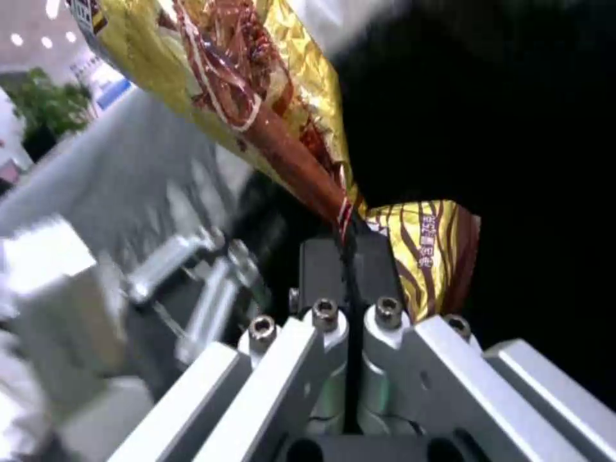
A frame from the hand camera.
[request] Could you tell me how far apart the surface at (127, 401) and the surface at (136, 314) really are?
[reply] Straight line: 3.4cm.
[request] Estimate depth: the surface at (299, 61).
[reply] I'd estimate 13.8cm.
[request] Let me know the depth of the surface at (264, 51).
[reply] Somewhere near 12.9cm.
